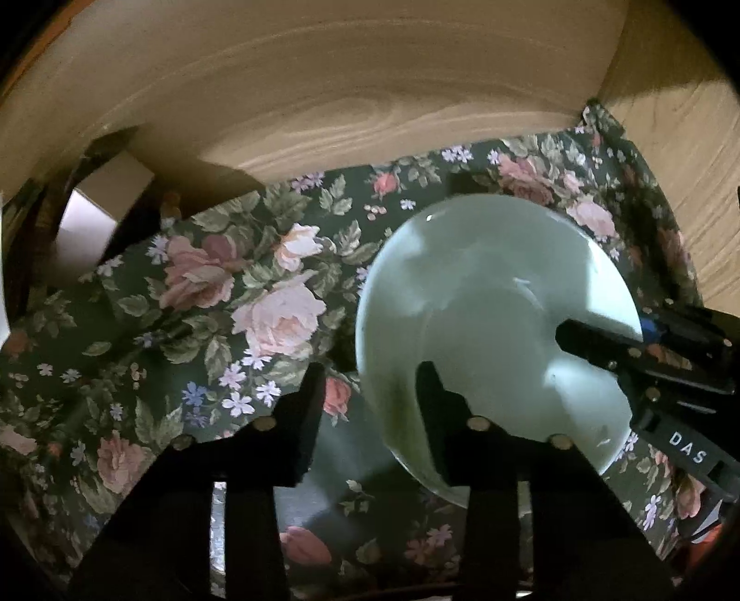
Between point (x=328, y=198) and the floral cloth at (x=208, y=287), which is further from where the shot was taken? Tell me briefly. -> Point (x=328, y=198).
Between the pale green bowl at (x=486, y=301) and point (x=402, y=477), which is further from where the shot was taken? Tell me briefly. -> the pale green bowl at (x=486, y=301)
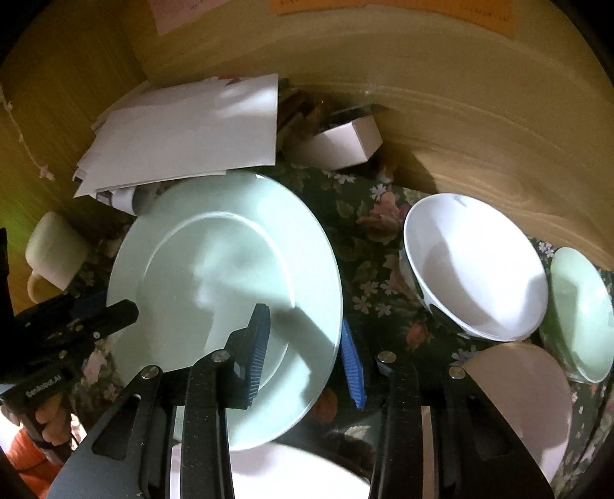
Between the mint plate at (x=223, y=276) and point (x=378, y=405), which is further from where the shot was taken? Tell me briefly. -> the mint plate at (x=223, y=276)
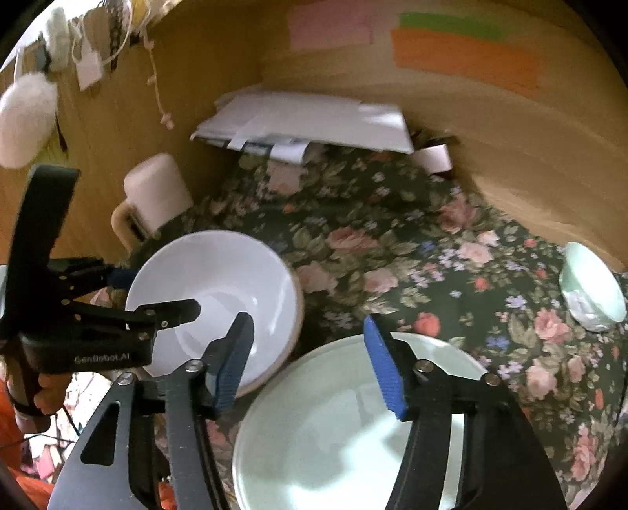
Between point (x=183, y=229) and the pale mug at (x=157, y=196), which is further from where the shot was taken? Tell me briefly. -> point (x=183, y=229)
